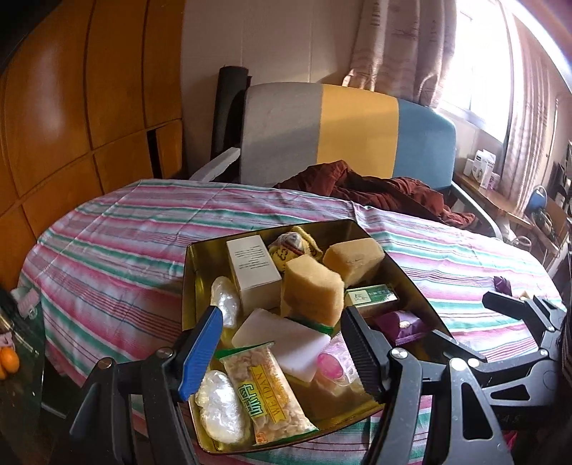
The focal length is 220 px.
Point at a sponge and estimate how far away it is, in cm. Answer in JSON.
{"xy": [356, 260], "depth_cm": 26.9}
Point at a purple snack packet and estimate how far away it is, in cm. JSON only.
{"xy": [402, 328], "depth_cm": 20.8}
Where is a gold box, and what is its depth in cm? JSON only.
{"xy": [328, 412], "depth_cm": 17.6}
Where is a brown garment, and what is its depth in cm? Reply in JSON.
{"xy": [408, 196], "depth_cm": 58.1}
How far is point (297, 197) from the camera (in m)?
0.524
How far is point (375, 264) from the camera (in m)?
0.286
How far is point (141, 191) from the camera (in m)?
0.577
